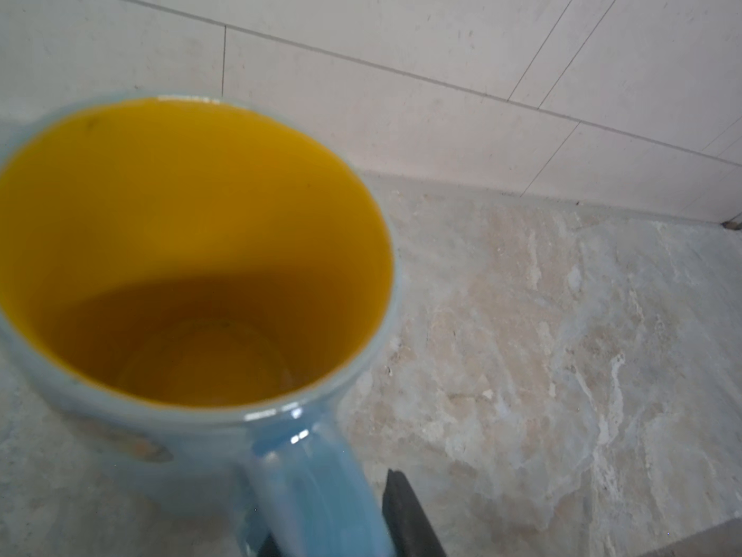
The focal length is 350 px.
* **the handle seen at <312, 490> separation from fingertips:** 3.5 centimeters
